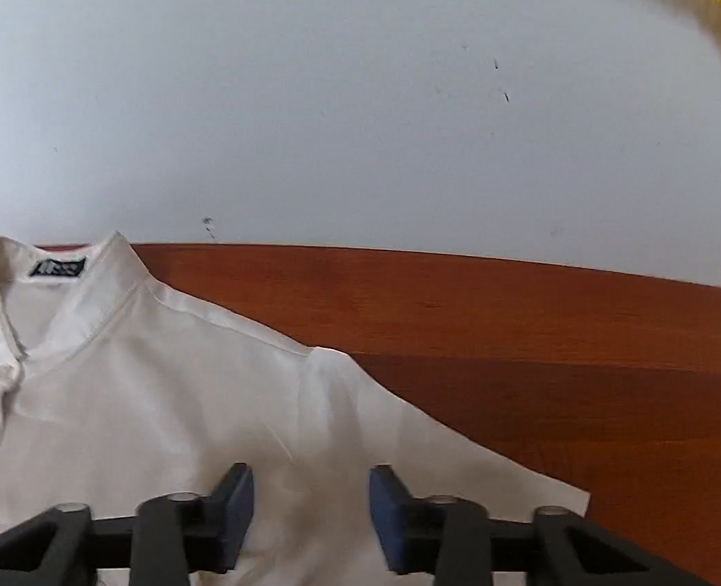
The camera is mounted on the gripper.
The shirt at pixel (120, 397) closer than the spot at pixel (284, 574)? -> nope
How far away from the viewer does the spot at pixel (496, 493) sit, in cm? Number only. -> 25.1
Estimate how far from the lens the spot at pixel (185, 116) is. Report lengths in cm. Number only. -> 38.6
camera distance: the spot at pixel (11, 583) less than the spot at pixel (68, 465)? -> yep
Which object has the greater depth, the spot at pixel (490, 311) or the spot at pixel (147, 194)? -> spot at pixel (147, 194)
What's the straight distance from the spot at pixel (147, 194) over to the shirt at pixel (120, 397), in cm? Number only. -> 23.3
